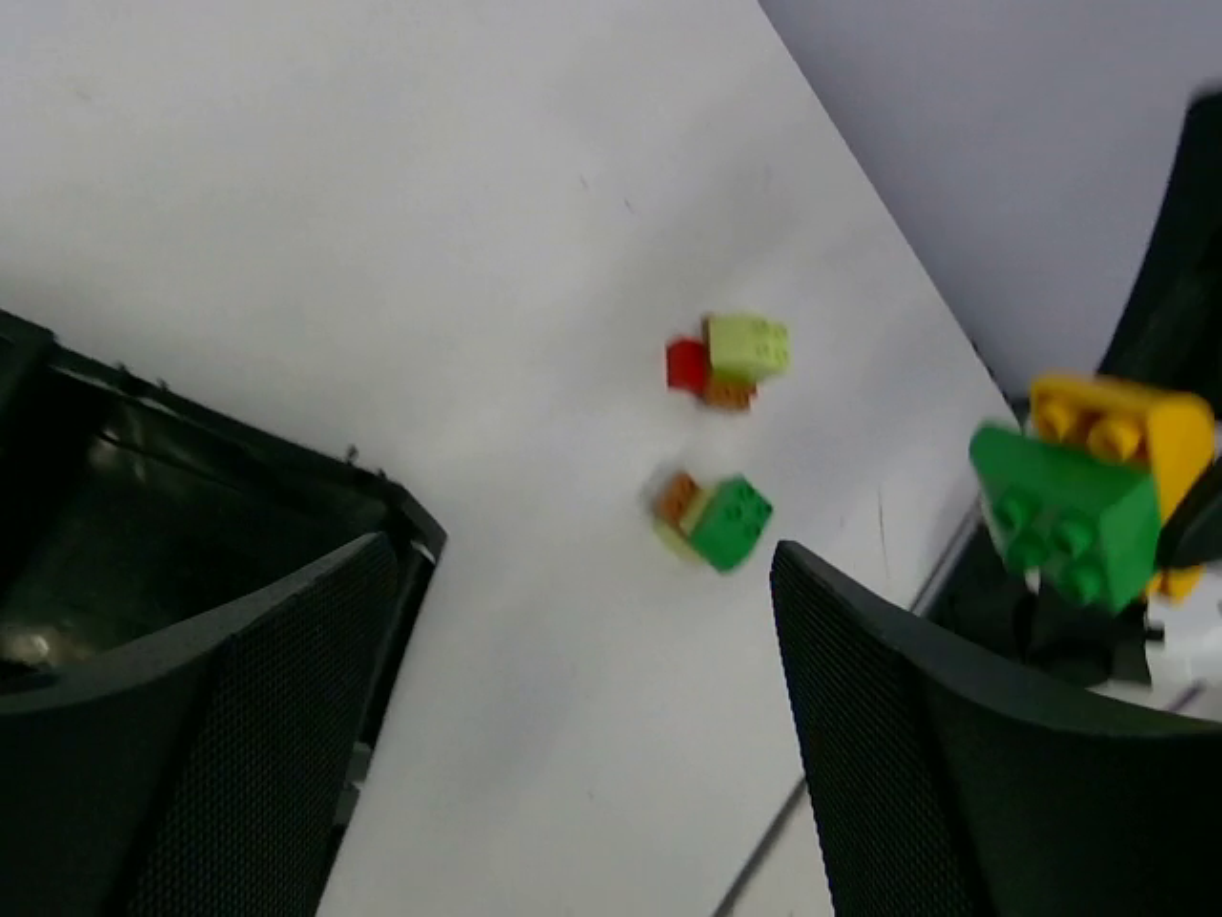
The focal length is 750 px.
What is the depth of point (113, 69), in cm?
36.0
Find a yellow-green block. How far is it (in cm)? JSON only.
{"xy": [749, 344], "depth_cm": 45.8}
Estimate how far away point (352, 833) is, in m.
0.35
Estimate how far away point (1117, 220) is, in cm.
60.5
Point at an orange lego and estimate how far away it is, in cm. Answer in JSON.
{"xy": [1127, 421], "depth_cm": 17.1}
